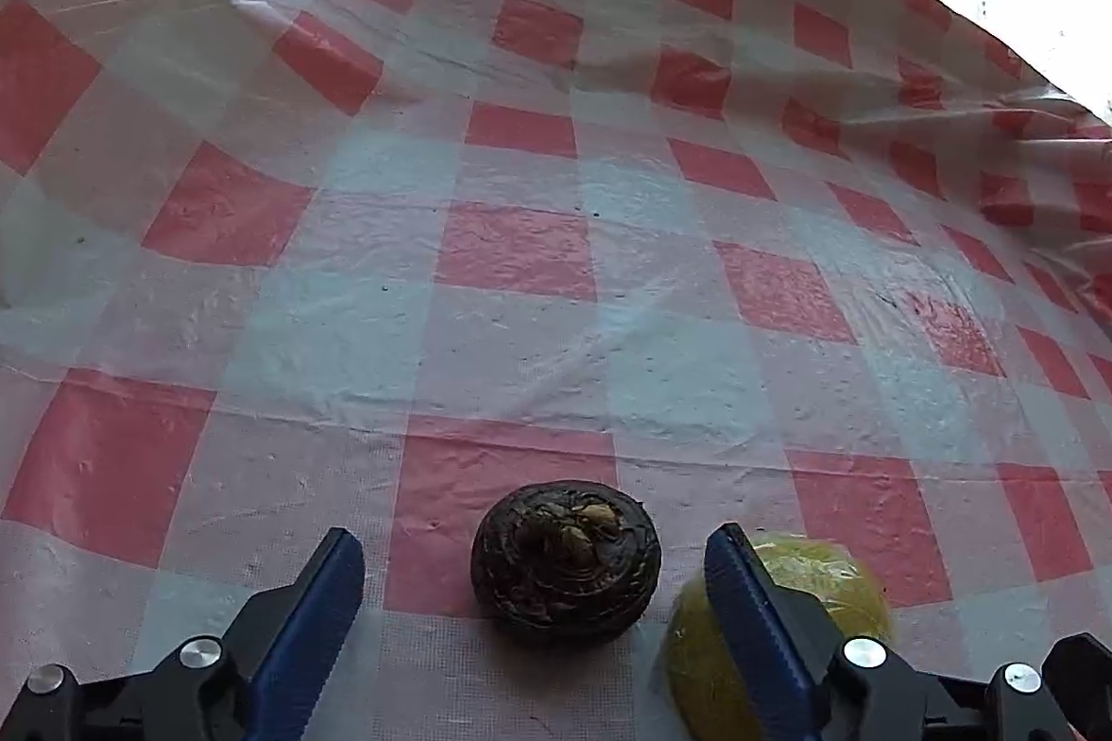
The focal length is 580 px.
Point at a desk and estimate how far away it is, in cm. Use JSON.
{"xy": [517, 291], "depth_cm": 19.8}
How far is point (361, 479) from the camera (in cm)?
14.2
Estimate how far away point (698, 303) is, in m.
0.213
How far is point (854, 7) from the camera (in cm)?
38.0
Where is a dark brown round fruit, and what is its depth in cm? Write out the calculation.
Pixel: (565, 562)
Edges: (470, 562), (658, 562)
Size in pixels = 658 - 470 = 188 px
True size ≈ 4.0 cm
Depth = focal length * true size / size in pixels = 580 * 4.0 / 188 = 12.3 cm
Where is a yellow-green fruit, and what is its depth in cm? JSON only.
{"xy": [846, 577], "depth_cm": 11.3}
